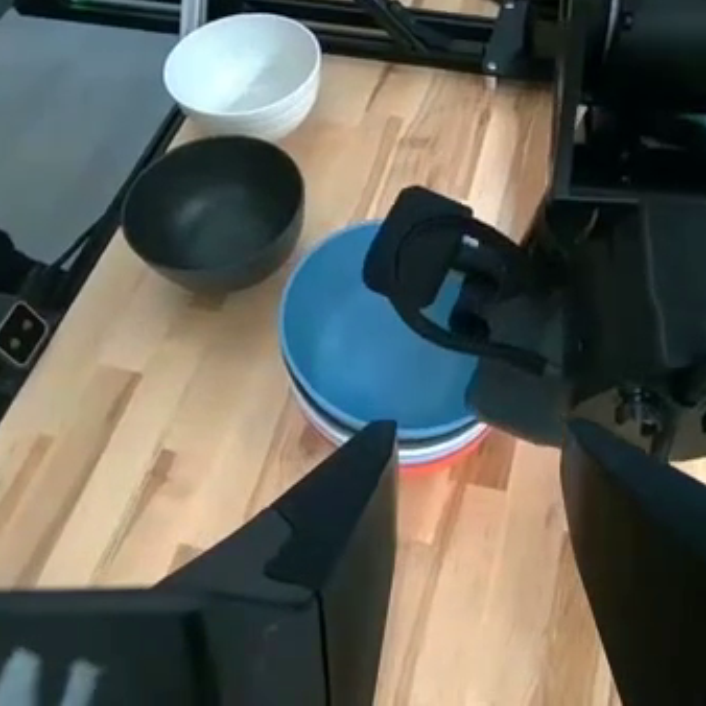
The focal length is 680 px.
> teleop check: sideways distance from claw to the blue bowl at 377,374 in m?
0.044 left
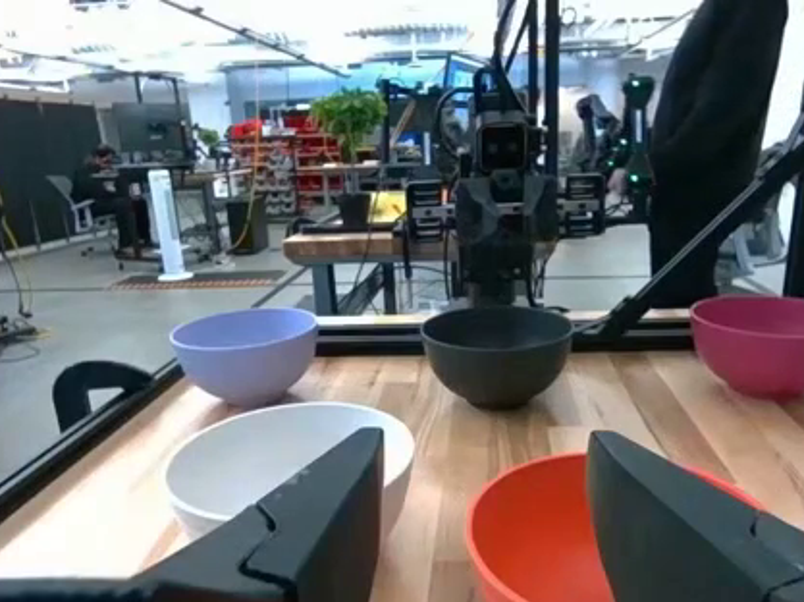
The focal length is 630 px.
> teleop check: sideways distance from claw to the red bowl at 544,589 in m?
0.048 right
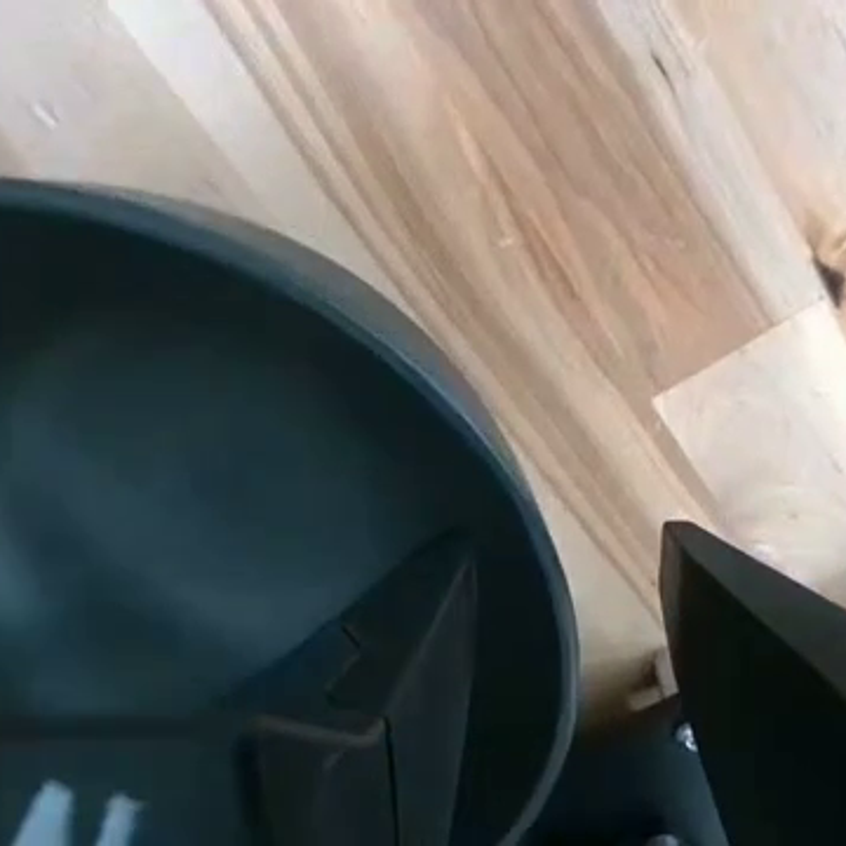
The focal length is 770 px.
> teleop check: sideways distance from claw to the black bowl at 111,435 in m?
0.092 left
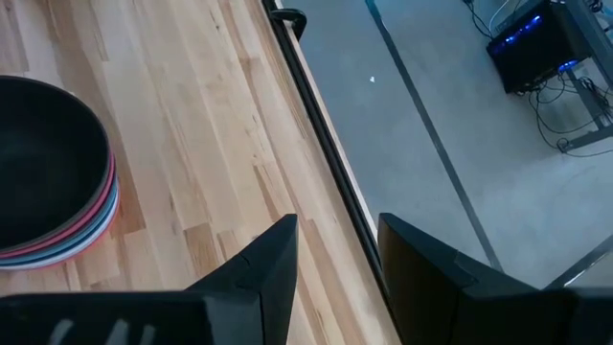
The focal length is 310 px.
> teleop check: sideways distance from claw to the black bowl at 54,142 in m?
0.286 left
